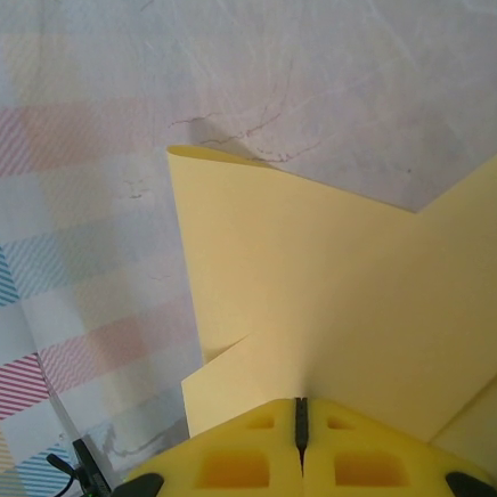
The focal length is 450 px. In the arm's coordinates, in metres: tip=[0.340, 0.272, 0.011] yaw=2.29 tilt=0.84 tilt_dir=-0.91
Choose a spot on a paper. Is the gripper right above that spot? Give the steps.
Paper: at (371, 288)
Going straight down, the gripper lands at: (314, 417)
Error right in the image ≈ 0.015 m
Error up in the image ≈ 0.038 m
Image right, in the arm's axes = (cos(yaw), sin(yaw)) = (cos(2.29), sin(2.29)) = (-0.659, 0.752)
Image up, in the arm's axes = (-sin(yaw), cos(yaw)) = (-0.752, -0.659)
Move = error right * image right + error up * image up = 0.015 * (-0.659, 0.752) + 0.038 * (-0.752, -0.659) = (-0.038, -0.014) m
New position = tip + move = (0.340, 0.272) + (-0.038, -0.014) = (0.302, 0.258) m
Distance to move = sqrt((-0.038)^2 + (-0.014)^2) = 0.040 m
Lined up (within 0.02 m)? 0.040 >= 0.02, so no
